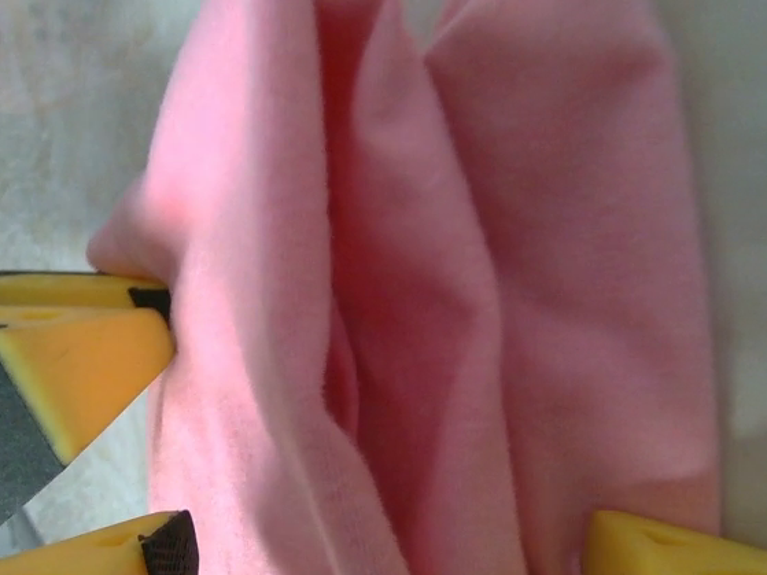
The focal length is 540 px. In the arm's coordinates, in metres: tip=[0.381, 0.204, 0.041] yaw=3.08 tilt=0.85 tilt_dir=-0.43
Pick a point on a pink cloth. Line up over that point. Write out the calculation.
Pink cloth: pixel (428, 260)
Spot straight below the gripper: (488, 488)
Offset right in the image ~ -0.003 m
Offset up in the image ~ 0.047 m
Image right, in the arm's axes = (cos(yaw), sin(yaw)) = (cos(3.08), sin(3.08)) = (-0.998, 0.062)
Image up, in the arm's axes = (-sin(yaw), cos(yaw)) = (-0.062, -0.998)
Move = offset right * image right + offset up * image up = -0.003 * (-0.998, 0.062) + 0.047 * (-0.062, -0.998) = (0.000, -0.047) m
Goal = tip + move = (0.381, 0.204) + (0.000, -0.047) = (0.381, 0.157) m
Length of the move = sqrt(0.000**2 + (-0.047)**2) = 0.047 m
Lined up to begin with (within 0.02 m)? 0.047 >= 0.02, so no
